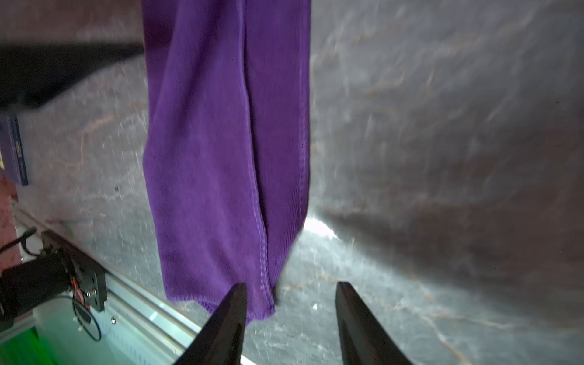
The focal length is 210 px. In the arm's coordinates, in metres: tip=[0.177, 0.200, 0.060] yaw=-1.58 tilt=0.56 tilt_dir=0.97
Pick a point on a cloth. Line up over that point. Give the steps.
Cloth: at (226, 154)
Going straight down, the gripper lands at: (324, 247)
Offset right in the picture ≈ -0.079 m
Offset up in the picture ≈ 0.058 m
Picture right, in the arm's axes = (cos(yaw), sin(yaw)) = (cos(-1.58), sin(-1.58)) = (-0.009, -1.000)
Picture up, in the arm's axes = (-sin(yaw), cos(yaw)) = (1.000, -0.009)
Move = offset right * picture right + offset up * picture up = -0.079 * (-0.009, -1.000) + 0.058 * (1.000, -0.009) = (0.059, 0.078) m
Goal = tip + move = (0.177, 0.200) + (0.059, 0.078) = (0.236, 0.278) m
Length of the move = sqrt(0.059^2 + 0.078^2) = 0.098 m
Already lined up (within 0.02 m)? 0.098 >= 0.02, so no
